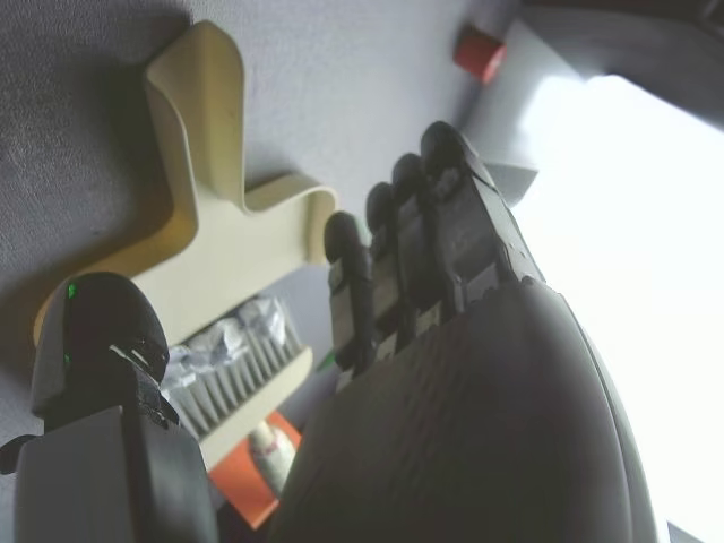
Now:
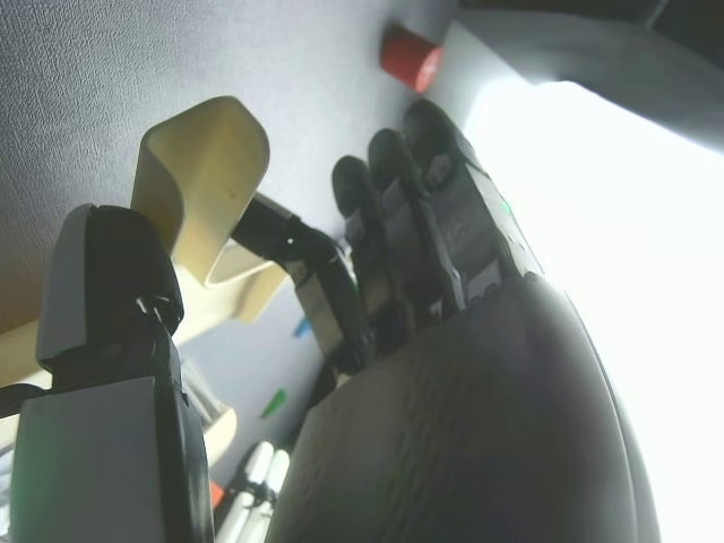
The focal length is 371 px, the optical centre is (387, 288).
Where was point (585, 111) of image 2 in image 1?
[631, 102]
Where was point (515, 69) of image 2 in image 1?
[569, 63]
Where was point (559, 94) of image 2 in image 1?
[608, 86]
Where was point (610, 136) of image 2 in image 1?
[652, 125]
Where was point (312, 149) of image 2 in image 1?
[392, 131]
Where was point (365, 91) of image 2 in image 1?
[439, 82]
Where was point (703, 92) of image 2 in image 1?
out of view
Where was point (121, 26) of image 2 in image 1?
[296, 41]
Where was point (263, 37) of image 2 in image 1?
[375, 44]
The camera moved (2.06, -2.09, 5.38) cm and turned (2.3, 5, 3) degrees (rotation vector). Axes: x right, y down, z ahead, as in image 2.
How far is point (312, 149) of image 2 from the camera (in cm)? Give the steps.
In image 1: (392, 131)
Lens distortion: small
With the camera's turn undone = (392, 131) rotated by (-2.3, -5, -3) degrees = (352, 149)
Disparity in x = 352 - 312 = 40 px
Pixels from centre = 352 - 387 = -35 px
Depth = (focal length × move right - pixels from centre × move ahead) / disparity = (371 × 2.06 - (-35) × 5.38) / 40 = (764.26 - (-188.3)) / 40 = 952.56 / 40 = 23.8 cm
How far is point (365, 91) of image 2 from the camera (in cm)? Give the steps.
In image 1: (439, 82)
Lens distortion: small
With the camera's turn undone = (439, 82) rotated by (-2.3, -5, -3) degrees = (395, 101)
Disparity in x = 395 - 365 = 30 px
Pixels from centre = 395 - 387 = 8 px
Depth = (focal length × move right - pixels from centre × move ahead) / disparity = (371 × 2.06 - 8 × 5.38) / 30 = (764.26 - 43.04) / 30 = 721.22 / 30 = 24.0 cm
